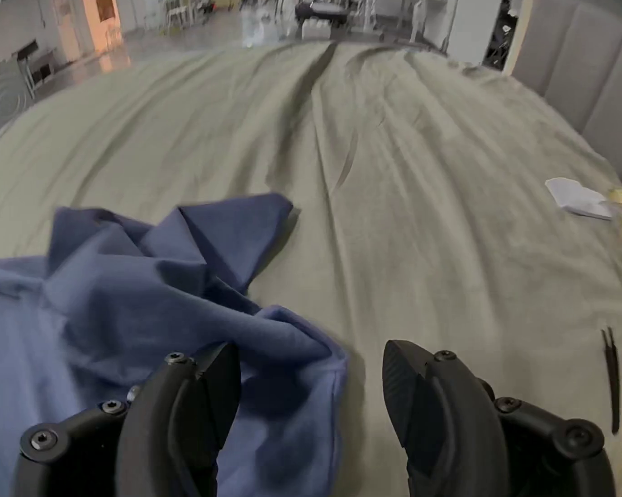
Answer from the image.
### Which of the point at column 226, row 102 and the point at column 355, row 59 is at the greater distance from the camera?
Looks like the point at column 355, row 59.

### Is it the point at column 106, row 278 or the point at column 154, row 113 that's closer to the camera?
the point at column 106, row 278

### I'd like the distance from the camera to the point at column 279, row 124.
Somewhere near 24.5 centimeters.

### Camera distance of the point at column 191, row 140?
23.0 centimeters from the camera.

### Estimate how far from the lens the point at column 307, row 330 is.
About 12.9 centimeters from the camera.

